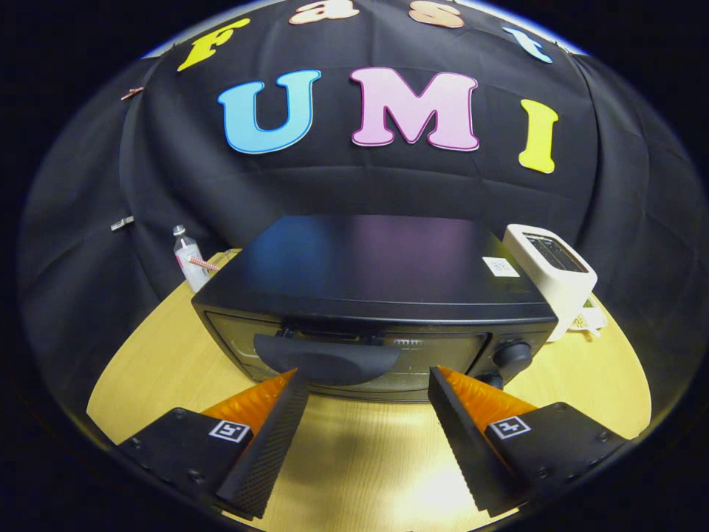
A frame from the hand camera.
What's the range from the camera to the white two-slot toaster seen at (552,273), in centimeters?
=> The camera is 25.1 cm from the white two-slot toaster seen at (552,273).
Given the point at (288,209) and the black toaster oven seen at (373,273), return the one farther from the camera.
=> It would be the point at (288,209).
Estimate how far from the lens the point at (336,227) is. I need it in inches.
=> That's 12.3 in.
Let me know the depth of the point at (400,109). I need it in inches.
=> 19.9 in, roughly.
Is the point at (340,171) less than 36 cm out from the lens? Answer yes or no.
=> No
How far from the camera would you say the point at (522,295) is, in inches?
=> Its depth is about 6.6 in.
